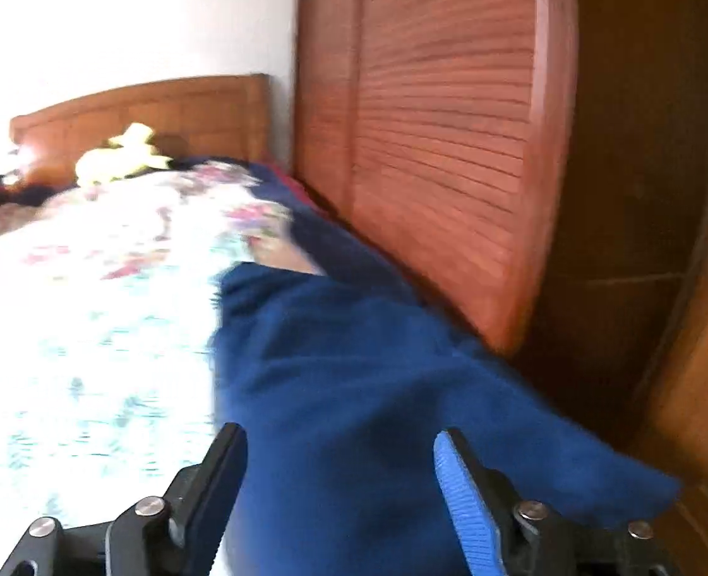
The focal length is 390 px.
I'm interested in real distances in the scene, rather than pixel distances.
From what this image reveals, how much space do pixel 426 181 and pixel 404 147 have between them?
11.1 centimetres

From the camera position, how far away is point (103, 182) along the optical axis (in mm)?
1448

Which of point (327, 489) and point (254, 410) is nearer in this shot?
point (327, 489)

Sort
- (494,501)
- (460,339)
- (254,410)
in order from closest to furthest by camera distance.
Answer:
(494,501), (254,410), (460,339)

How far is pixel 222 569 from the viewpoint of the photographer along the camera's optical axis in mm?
206

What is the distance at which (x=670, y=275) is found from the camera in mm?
584

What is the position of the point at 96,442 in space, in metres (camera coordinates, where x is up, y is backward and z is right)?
(-0.162, -0.331, -0.281)

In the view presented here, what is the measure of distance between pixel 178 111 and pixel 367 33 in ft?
4.143

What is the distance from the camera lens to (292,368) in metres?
0.245

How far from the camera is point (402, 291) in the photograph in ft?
1.845

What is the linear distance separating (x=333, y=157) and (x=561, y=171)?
893 millimetres

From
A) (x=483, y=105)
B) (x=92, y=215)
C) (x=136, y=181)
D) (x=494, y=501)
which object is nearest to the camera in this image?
(x=494, y=501)

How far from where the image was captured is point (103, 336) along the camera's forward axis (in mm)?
517

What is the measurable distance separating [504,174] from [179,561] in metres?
0.532

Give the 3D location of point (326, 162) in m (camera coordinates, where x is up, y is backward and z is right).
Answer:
(0.418, -1.248, -0.087)

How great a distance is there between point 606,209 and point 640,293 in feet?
0.793

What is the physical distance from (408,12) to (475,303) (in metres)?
0.584

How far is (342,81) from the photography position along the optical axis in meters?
1.036

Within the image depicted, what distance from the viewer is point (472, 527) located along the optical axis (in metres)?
0.074

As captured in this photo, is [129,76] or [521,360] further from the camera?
[129,76]

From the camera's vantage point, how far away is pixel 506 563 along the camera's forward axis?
58mm

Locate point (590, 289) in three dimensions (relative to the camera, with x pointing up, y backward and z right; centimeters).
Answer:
(0.6, -49.4, 34.6)

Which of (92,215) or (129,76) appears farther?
(129,76)
